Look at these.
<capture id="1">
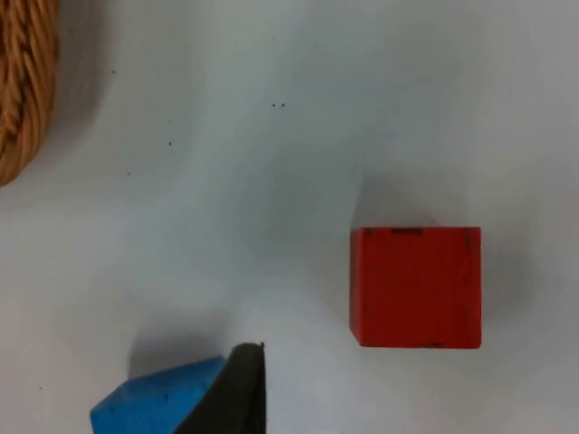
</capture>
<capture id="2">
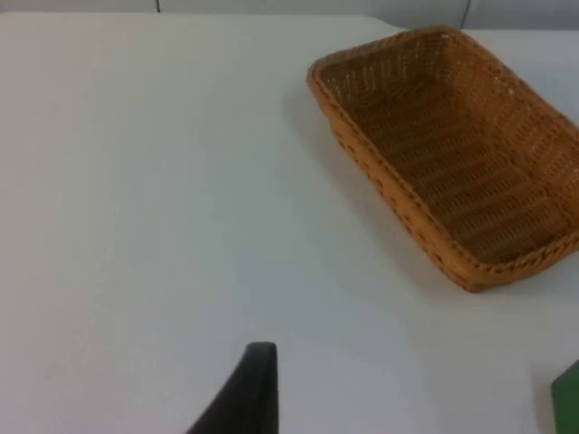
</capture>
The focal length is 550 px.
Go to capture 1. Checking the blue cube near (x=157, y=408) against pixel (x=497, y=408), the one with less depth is the blue cube near (x=157, y=408).
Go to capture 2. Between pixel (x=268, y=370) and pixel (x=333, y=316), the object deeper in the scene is pixel (x=333, y=316).
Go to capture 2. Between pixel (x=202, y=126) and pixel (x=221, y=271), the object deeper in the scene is pixel (x=202, y=126).
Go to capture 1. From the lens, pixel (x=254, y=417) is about 9 centimeters away.
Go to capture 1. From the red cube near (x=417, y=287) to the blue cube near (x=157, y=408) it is 12 centimeters.
